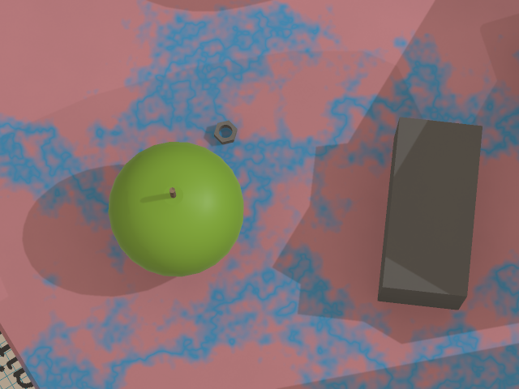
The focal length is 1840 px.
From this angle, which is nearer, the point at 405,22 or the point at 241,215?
the point at 241,215

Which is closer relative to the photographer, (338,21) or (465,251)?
(465,251)

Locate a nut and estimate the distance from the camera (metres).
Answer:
(223,126), 0.864 metres

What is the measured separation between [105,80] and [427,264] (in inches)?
7.09

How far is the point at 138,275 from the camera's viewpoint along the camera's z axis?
33.52 inches

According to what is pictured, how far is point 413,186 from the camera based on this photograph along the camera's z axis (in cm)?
82.1

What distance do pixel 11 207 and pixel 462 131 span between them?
8.36 inches

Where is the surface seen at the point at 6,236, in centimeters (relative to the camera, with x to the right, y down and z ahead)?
(-11.8, 1.9, 85.6)

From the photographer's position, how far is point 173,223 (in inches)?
31.53

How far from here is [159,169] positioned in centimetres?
80.7

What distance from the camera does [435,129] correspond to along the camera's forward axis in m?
0.827

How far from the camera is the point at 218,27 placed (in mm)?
878

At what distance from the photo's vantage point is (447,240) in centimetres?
81.6

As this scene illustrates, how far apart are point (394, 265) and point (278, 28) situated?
0.451 ft

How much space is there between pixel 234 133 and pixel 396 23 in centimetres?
9.5

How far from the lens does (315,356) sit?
0.843m

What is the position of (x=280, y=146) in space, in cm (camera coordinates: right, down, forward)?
(1.0, -2.3, 86.5)
